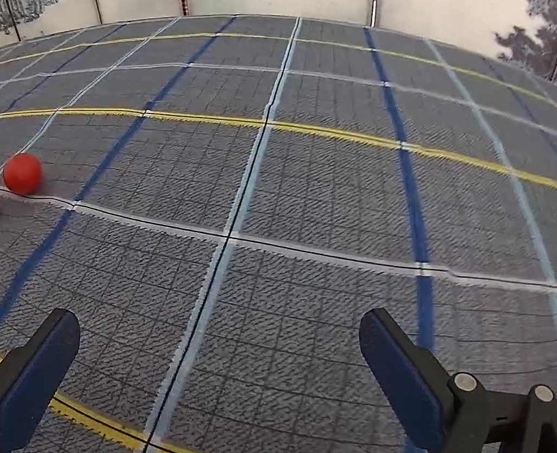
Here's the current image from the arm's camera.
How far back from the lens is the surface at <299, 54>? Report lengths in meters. 0.342 meters from the camera.
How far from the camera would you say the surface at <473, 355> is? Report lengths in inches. It's roughly 5.2 inches from the lens.
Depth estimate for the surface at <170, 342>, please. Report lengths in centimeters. 13.3 centimeters, roughly.
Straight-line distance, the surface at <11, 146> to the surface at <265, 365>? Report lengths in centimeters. Straight line: 28.5 centimeters.
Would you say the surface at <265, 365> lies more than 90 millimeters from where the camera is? Yes.
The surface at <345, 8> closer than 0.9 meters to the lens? Yes.
